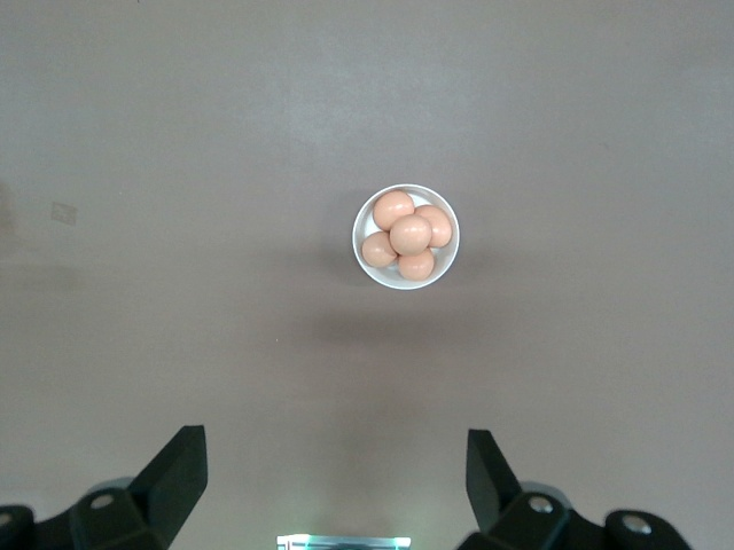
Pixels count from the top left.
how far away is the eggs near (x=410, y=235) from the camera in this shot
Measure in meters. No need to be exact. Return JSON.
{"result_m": 0.48}
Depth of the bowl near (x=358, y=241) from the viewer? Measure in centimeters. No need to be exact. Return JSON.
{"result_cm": 52}
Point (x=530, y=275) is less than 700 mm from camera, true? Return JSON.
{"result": true}
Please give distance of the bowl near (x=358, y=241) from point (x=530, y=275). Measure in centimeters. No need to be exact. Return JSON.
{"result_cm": 22}
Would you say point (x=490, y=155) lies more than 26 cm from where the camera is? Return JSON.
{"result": true}
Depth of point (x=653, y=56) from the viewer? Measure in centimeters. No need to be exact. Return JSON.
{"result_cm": 49}
